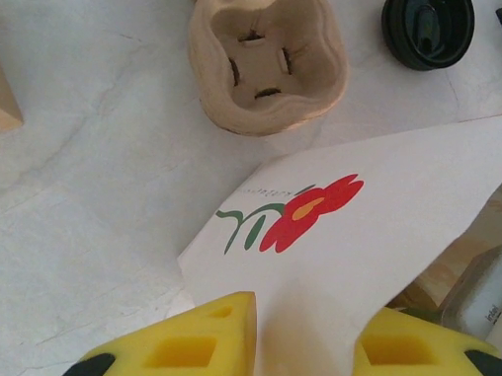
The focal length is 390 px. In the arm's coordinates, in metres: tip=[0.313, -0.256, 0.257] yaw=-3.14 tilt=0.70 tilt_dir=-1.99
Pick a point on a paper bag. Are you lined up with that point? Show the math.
Paper bag: pixel (330, 230)
Going straight down, the gripper lands at: (287, 311)
Offset right in the picture ≈ 0.016 m
Offset up in the picture ≈ 0.020 m
Picture right, in the arm's axes = (cos(yaw), sin(yaw)) = (cos(-3.14), sin(-3.14)) = (-1.000, -0.002)
Picture up, in the arm's axes = (-sin(yaw), cos(yaw)) = (0.002, -1.000)
Move = offset right × picture right + offset up × picture up = 0.016 × (-1.000, -0.002) + 0.020 × (0.002, -1.000) = (-0.016, -0.020) m
New position = tip + move = (0.313, -0.256) + (-0.016, -0.020) = (0.297, -0.276) m
Distance to move = √((-0.016)² + (-0.020)²) = 0.026 m
Lined up (within 0.02 m)? 0.026 ≥ 0.02, so no
